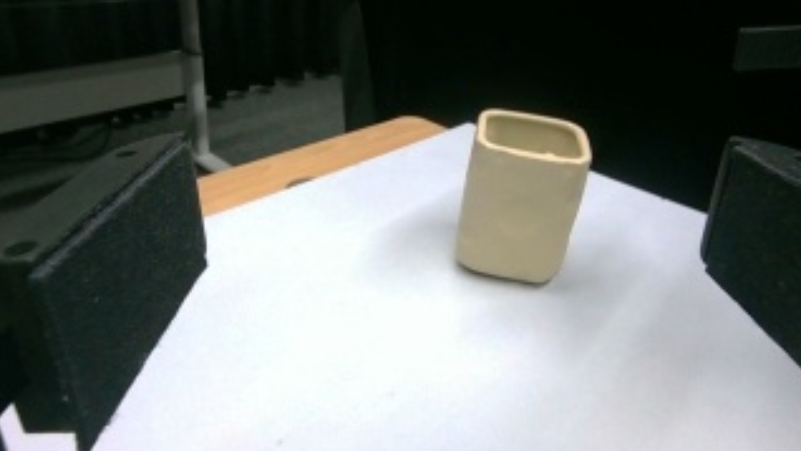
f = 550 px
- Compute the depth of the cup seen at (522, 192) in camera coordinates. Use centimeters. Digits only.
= 37.5
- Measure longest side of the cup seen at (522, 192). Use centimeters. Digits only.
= 12.8
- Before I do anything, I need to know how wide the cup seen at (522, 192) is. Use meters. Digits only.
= 0.080
